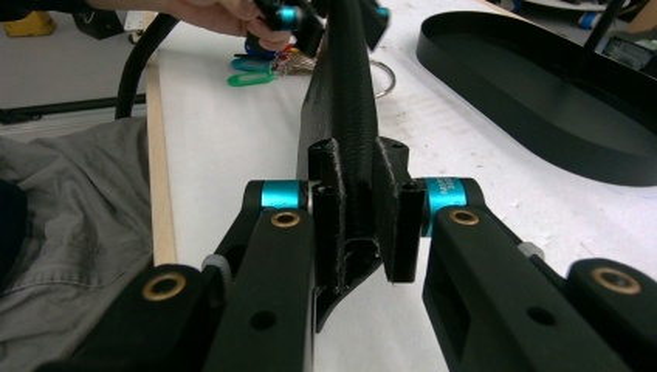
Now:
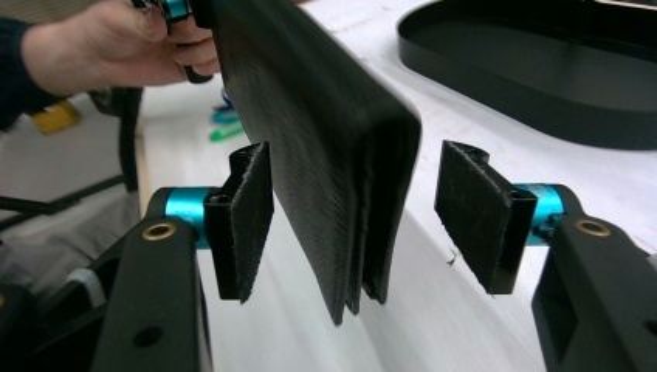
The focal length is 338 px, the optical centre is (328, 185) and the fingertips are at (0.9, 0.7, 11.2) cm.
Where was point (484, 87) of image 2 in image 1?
[487, 99]
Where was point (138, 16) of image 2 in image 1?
out of view
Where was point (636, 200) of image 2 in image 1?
[587, 217]
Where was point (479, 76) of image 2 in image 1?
[486, 88]
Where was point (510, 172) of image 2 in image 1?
[495, 174]
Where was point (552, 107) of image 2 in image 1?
[541, 129]
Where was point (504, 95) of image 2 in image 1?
[503, 109]
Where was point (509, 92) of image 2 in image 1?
[508, 107]
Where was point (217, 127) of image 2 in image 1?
[236, 74]
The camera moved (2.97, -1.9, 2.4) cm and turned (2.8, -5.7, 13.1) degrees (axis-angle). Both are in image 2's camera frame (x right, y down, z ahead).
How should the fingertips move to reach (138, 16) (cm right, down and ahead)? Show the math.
Match in image 1: out of view, so can't triangulate
Estimated depth ≈ 26.4 cm
Right of the camera ≈ -15.0 cm
Down from the camera ≈ -13.4 cm
Offset = (right, down, depth) − fingertips = (-15.0, -13.4, 26.4) − (0.9, 0.7, 11.2) = (-15.9, -14.1, 15.2) cm
Would closing now pinch that exact spot? no
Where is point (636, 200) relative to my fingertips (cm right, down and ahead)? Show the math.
Match in image 1: (587, 217)
Lens distortion: small
With the camera's turn undone = (587, 217) rotated by (-2.8, 5.7, -13.1) degrees = (648, 168)
Parallax in y = 168 − 200 = -32 px
Pixels from centre = 168 − 185 = -17 px
Depth = (focal length × move down − pixels from centre × move ahead) ÷ parallax = (338 × (-1.9) − (-17) × 2.4) ÷ (-32) = (-642.2 − (-40.8)) ÷ (-32) = -601.4 ÷ (-32) = 18.8 cm
Right of the camera ≈ 17.3 cm
Down from the camera ≈ 0.9 cm
Offset = (right, down, depth) − fingertips = (17.3, 0.9, 18.8) − (0.9, 0.7, 11.2) = (16.4, 0.2, 7.6) cm
Would closing now pinch that exact spot? no
